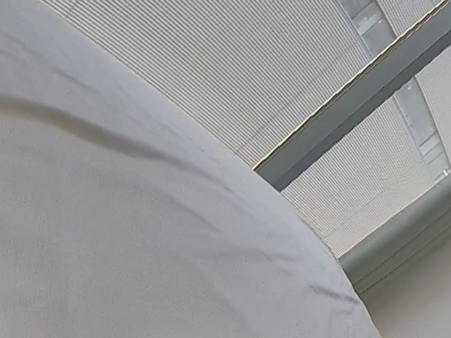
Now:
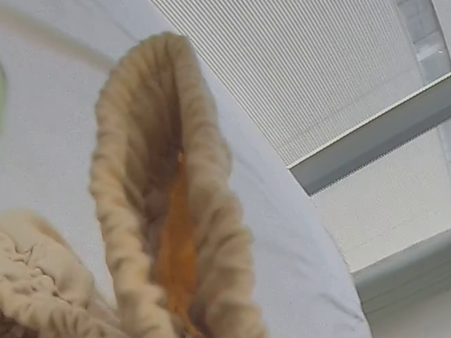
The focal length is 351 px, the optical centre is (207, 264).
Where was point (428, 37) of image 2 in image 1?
[364, 10]
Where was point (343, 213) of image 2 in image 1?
[317, 199]
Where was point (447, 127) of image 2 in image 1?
[402, 94]
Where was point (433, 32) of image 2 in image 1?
[369, 4]
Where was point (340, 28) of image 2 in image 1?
[277, 21]
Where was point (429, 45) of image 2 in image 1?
[367, 18]
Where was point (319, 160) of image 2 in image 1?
[283, 154]
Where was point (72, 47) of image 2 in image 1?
[17, 105]
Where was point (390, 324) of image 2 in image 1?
[385, 299]
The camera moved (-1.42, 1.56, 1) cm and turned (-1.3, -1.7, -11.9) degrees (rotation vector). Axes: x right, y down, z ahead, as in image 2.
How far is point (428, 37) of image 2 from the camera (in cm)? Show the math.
In image 1: (364, 10)
Lens distortion: too large to triangulate
Depth by eye ~ 106.2 cm
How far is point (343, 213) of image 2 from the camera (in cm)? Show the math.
In image 1: (317, 199)
Lens distortion: too large to triangulate
Depth by eye ~ 160.0 cm
